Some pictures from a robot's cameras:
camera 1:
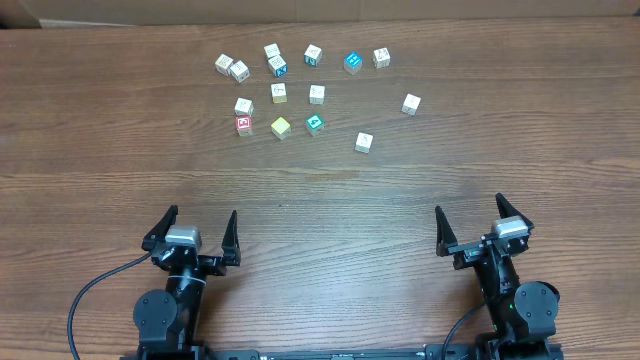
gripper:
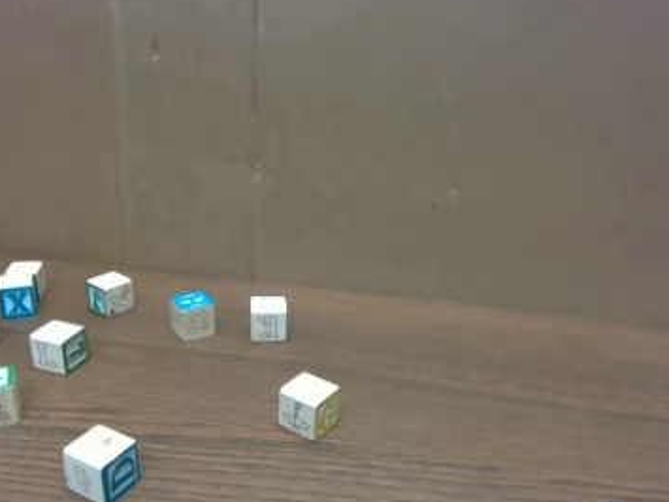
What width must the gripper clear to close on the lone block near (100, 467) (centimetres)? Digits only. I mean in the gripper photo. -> 4.5
